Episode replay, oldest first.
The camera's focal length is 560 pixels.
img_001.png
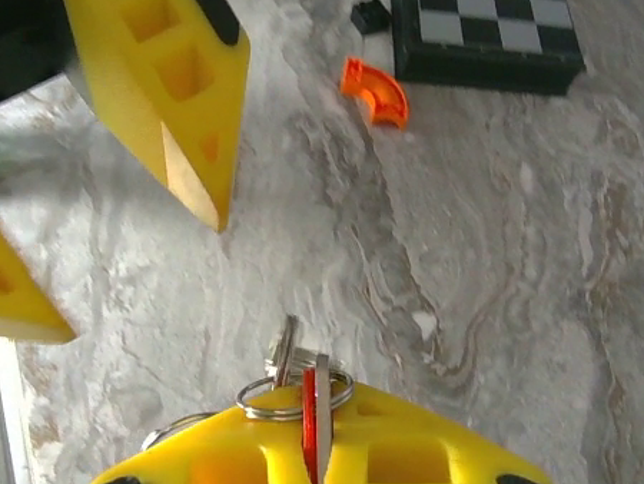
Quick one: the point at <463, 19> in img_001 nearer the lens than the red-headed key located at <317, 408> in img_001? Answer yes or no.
no
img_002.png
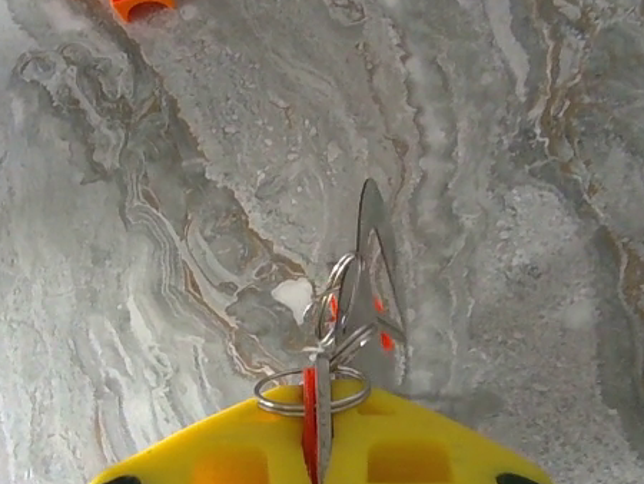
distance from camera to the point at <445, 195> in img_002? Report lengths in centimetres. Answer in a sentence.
From where the picture was taken, the point at <445, 195> in img_002 is about 27.0 centimetres away.
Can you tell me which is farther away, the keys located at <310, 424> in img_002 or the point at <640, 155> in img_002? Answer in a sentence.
Looking at the keys located at <310, 424> in img_002 and the point at <640, 155> in img_002, the one further back is the point at <640, 155> in img_002.
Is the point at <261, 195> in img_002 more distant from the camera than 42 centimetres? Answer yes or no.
no
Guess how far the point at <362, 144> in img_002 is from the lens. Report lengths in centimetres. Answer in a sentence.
The point at <362, 144> in img_002 appears at a camera distance of 28.2 centimetres.
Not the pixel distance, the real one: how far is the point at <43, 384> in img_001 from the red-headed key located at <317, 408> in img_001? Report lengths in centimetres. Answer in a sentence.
Measured point to point, the point at <43, 384> in img_001 and the red-headed key located at <317, 408> in img_001 are 37.5 centimetres apart.
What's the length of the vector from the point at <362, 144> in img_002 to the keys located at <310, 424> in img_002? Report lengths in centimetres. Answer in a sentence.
Between the point at <362, 144> in img_002 and the keys located at <310, 424> in img_002, the distance is 21.8 centimetres.
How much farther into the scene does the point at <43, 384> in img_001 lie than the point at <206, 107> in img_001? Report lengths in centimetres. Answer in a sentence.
Measured from the camera, the point at <43, 384> in img_001 sits behind the point at <206, 107> in img_001 by 28.1 centimetres.
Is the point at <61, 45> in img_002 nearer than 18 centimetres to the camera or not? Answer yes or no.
no
